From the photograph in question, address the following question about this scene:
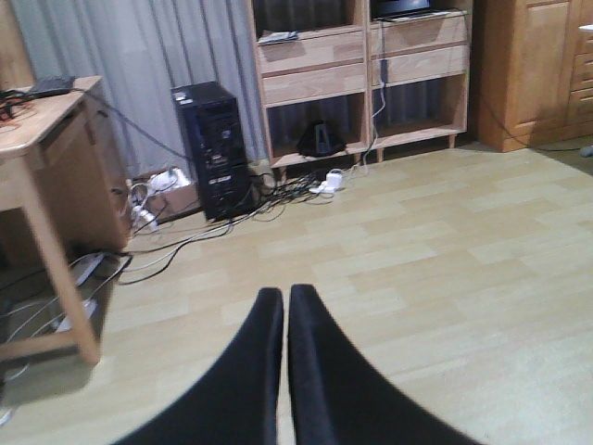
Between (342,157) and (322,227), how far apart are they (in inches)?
30.12

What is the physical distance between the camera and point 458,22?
7.944ft

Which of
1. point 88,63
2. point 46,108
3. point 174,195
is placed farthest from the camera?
point 88,63

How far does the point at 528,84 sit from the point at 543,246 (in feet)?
3.696

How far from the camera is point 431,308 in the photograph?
150.1 centimetres

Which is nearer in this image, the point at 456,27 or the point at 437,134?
the point at 456,27

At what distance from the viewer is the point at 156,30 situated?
2530 mm

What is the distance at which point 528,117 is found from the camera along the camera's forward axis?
2544mm

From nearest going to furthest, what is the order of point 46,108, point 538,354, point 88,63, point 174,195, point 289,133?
point 538,354 < point 46,108 < point 174,195 < point 88,63 < point 289,133

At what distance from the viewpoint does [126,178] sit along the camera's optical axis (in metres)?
2.494

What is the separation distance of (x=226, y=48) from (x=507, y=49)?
1508mm

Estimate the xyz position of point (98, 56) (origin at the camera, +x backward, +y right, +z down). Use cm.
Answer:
(-252.3, -101.7, -80.8)

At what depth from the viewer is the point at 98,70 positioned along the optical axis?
254.8 cm

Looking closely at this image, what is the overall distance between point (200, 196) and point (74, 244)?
0.597m

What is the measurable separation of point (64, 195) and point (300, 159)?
1.207 meters

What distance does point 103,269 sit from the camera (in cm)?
197.2

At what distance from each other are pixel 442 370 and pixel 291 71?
1.628 metres

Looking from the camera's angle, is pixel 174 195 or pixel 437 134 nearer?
pixel 174 195

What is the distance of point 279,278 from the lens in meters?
1.757

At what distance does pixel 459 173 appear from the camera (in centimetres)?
241.6

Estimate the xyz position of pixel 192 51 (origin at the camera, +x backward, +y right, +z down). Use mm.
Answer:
(-2612, -527, -866)

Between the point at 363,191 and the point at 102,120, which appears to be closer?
the point at 102,120

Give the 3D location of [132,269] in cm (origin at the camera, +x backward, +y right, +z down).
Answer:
(-196.2, -65.2, 27.7)
